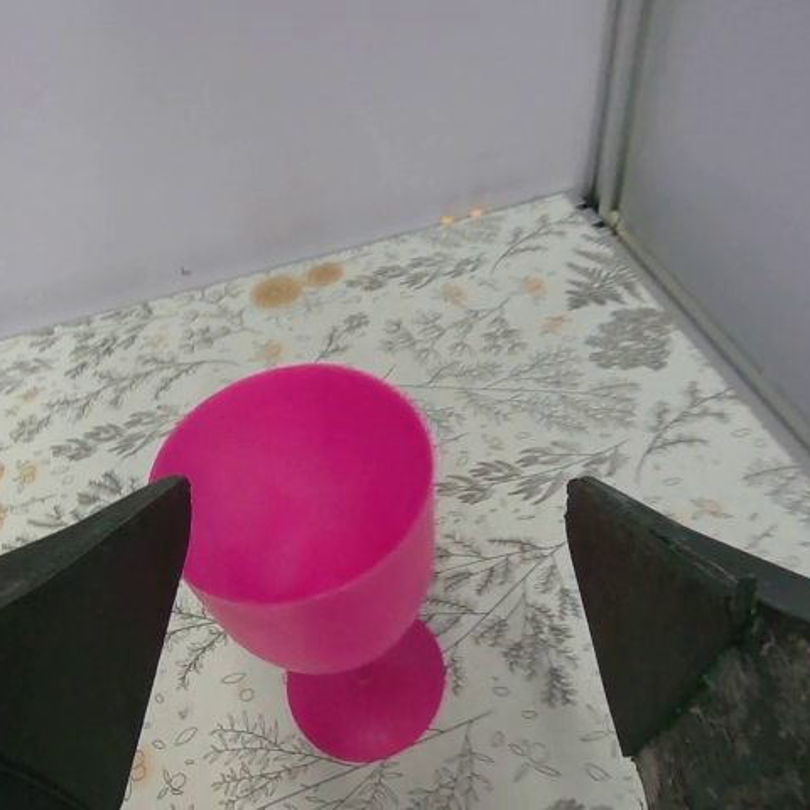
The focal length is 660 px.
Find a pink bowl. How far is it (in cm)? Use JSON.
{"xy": [307, 459], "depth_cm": 23.5}
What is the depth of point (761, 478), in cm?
35.6
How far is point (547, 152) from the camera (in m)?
0.55
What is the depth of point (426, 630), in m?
0.32
